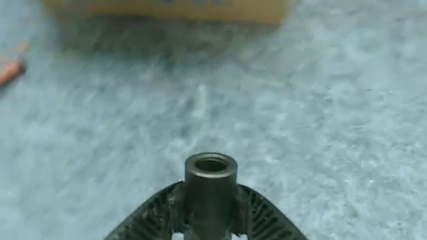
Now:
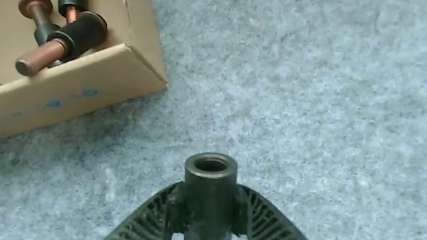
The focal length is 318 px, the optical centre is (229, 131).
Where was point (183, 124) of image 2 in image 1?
[288, 67]
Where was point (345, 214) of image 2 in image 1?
[415, 206]
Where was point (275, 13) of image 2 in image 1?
out of view
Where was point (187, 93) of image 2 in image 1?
[301, 36]
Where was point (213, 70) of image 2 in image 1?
[336, 21]
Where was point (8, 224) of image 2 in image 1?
[80, 103]
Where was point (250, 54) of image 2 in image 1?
[380, 19]
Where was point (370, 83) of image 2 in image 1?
out of view
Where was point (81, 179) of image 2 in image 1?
[167, 85]
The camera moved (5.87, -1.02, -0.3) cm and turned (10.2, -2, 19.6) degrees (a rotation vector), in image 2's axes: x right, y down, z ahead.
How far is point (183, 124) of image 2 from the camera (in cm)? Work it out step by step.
In image 1: (288, 67)
Lens distortion: small
With the camera's turn undone = (288, 67) rotated by (-10.2, 2, -19.6) degrees = (283, 106)
Disparity in x = 283 - 183 = 100 px
Pixels from centre = 283 - 229 = 54 px
Depth = (focal length · move right - pixels from centre · move ahead) / disparity = (318 · 5.87 - 54 · (-0.3)) / 100 = (1866.66 - (-16.2)) / 100 = 1882.86 / 100 = 18.8 cm
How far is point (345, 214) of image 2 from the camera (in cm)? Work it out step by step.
In image 1: (415, 206)
Lens distortion: small
With the camera's turn undone = (415, 206) rotated by (-10.2, 2, -19.6) degrees = (464, 195)
Disparity in x = 464 - 345 = 119 px
Pixels from centre = 464 - 229 = 235 px
Depth = (focal length · move right - pixels from centre · move ahead) / disparity = (318 · 5.87 - 235 · (-0.3)) / 119 = (1866.66 - (-70.5)) / 119 = 1937.16 / 119 = 16.3 cm
